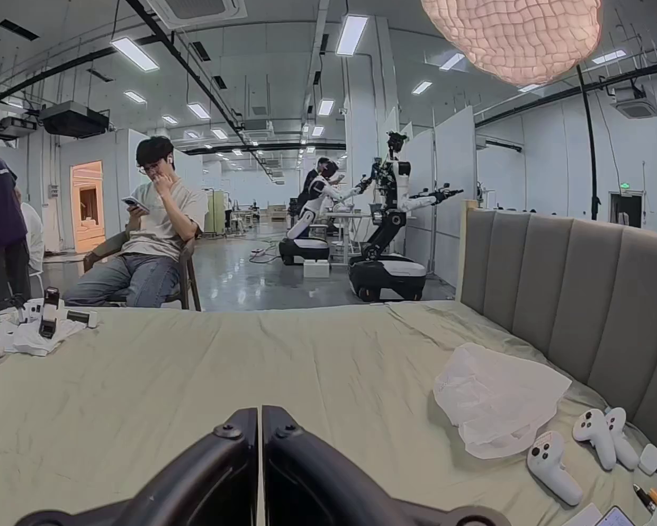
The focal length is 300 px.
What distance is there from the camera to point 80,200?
5566mm

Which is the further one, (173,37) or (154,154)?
(173,37)

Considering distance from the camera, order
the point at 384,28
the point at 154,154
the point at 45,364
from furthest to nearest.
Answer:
1. the point at 384,28
2. the point at 154,154
3. the point at 45,364

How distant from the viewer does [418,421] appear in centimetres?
46.8

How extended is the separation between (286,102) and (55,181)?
6428mm

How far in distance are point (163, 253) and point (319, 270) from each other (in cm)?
231.9

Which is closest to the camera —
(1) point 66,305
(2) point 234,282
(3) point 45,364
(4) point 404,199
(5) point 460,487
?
(5) point 460,487

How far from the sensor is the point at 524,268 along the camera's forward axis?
29.88 inches

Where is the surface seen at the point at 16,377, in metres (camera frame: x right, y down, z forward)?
(-0.704, 0.265, 0.392)

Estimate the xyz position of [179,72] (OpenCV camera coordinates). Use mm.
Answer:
(-3176, -4488, 5460)

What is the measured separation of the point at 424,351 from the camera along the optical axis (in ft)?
2.39

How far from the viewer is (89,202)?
569.1 centimetres

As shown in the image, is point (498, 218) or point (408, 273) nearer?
point (498, 218)

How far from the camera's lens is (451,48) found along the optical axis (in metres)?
5.86

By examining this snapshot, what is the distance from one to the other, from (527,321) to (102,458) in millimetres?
1006

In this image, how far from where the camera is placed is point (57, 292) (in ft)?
2.08

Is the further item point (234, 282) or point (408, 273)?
point (234, 282)

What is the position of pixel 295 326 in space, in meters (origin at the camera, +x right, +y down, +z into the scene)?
(-0.095, 0.188, 0.882)

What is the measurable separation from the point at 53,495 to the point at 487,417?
0.65 meters

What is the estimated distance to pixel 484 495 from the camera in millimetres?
299

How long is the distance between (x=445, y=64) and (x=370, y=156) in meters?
3.38

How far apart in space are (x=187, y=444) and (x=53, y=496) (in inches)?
8.85

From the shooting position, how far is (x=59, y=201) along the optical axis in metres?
5.26
